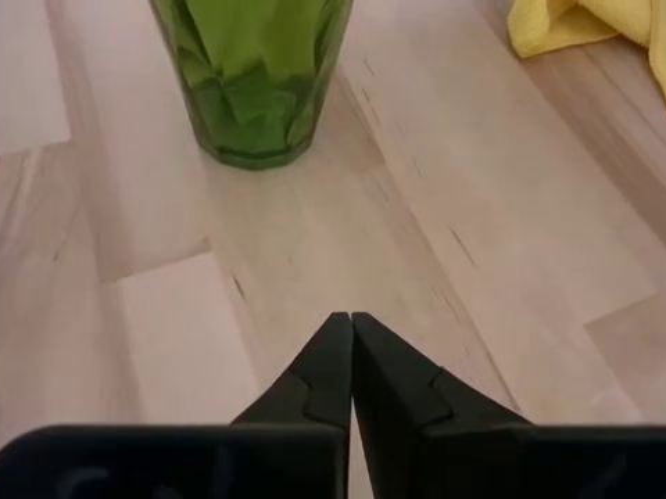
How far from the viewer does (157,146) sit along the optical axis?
21.1 cm

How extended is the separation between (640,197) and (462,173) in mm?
95

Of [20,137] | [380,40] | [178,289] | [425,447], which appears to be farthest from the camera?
[380,40]

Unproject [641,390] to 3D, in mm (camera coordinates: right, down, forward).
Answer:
(128, 59, 191)

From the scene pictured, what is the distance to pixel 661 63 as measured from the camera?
0.914ft

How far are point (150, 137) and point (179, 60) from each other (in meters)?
0.062

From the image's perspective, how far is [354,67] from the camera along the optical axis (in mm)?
254

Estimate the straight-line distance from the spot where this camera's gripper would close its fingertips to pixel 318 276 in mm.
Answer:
84

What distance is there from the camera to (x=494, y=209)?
0.221 metres

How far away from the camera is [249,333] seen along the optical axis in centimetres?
17.7

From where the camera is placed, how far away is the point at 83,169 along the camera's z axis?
0.655 feet

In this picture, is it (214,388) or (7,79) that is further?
(7,79)

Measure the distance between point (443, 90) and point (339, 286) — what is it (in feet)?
0.443

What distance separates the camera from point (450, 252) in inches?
8.14

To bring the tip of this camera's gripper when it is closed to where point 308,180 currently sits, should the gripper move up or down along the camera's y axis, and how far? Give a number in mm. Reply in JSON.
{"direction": "up", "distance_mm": 52}

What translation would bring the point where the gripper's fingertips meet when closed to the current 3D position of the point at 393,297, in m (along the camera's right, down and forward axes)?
(0.020, 0.001, 0.084)

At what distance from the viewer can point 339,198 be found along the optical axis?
21.2 centimetres

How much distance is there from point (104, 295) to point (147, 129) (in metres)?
0.087

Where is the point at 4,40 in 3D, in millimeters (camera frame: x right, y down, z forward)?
(-173, -110, 228)

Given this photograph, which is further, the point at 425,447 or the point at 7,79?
the point at 7,79

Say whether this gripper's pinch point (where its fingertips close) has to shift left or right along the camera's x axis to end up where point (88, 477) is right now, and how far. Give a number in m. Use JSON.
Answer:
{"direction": "left", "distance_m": 0.025}

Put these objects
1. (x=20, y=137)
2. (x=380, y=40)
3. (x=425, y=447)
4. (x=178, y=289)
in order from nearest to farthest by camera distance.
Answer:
(x=425, y=447), (x=178, y=289), (x=20, y=137), (x=380, y=40)

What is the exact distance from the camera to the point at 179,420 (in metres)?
0.159

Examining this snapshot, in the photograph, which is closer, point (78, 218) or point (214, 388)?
point (214, 388)

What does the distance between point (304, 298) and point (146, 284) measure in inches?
2.55

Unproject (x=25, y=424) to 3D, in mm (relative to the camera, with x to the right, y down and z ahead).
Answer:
(-107, 61, 151)

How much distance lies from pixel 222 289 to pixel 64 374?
0.215ft
